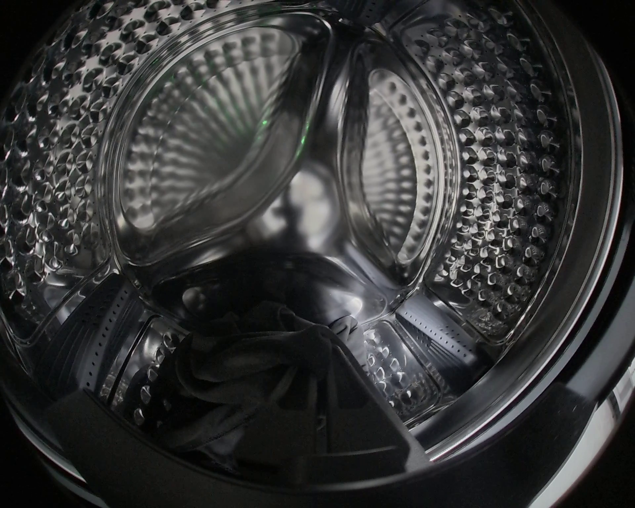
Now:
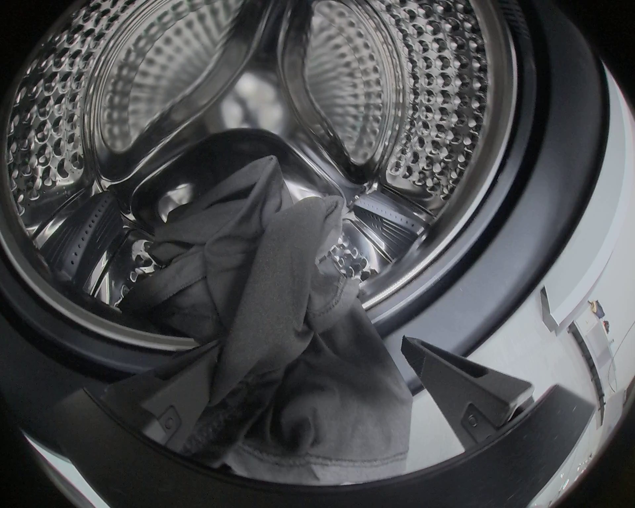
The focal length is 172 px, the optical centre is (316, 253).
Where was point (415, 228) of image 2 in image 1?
[468, 360]
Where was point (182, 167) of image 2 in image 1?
[214, 268]
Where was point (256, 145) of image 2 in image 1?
[302, 257]
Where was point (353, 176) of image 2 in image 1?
[396, 276]
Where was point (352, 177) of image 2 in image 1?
[396, 278]
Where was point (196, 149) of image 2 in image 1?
[232, 254]
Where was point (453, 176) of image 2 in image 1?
[508, 292]
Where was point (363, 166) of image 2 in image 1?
[408, 265]
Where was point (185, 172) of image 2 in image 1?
[217, 273]
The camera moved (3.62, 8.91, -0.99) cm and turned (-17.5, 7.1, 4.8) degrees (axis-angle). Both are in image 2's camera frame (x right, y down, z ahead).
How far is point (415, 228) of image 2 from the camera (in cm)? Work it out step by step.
Match in image 1: (468, 360)
Lens distortion: too large to triangulate
Estimated depth ~ 20.0 cm
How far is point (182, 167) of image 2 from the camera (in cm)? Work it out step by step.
Match in image 1: (214, 268)
Lens distortion: too large to triangulate
Estimated depth ~ 17.6 cm
